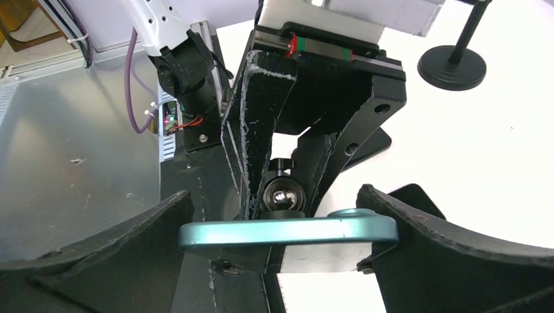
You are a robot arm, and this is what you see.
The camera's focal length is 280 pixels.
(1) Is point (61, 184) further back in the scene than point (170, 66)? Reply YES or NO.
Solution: YES
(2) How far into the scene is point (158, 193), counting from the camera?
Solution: 44.3 cm.
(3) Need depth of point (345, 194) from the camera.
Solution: 40.5 cm.
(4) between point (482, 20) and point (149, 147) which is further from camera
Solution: The more distant is point (482, 20).
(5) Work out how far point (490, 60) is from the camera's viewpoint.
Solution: Roughly 52.4 cm.
